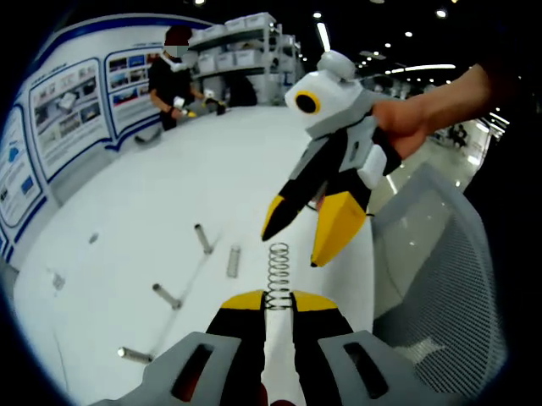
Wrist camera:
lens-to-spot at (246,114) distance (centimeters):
118
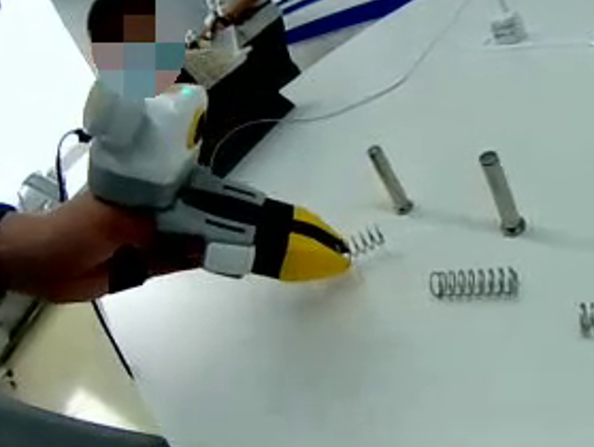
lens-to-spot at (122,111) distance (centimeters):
23
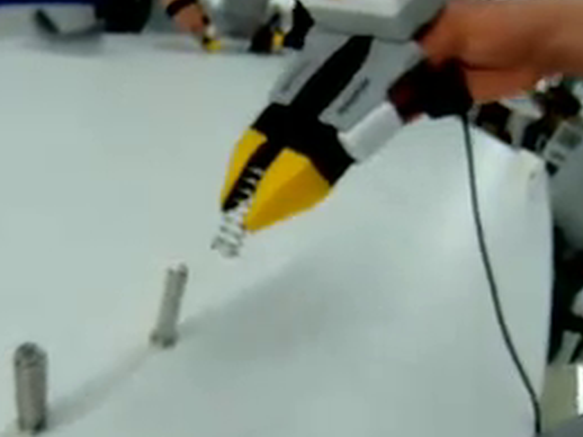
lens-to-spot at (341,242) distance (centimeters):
49
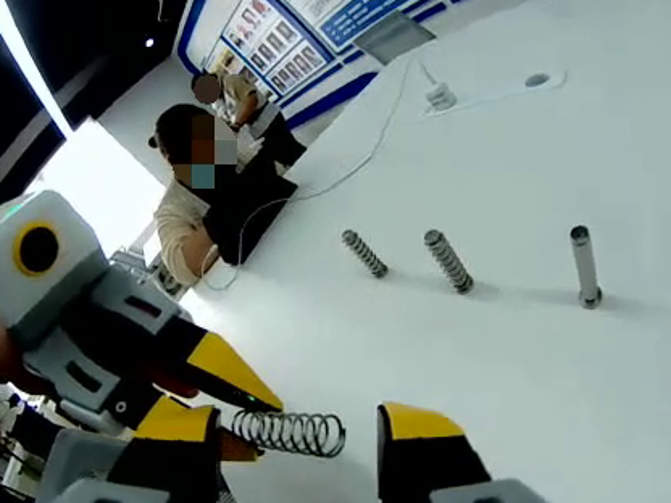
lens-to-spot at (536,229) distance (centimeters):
24
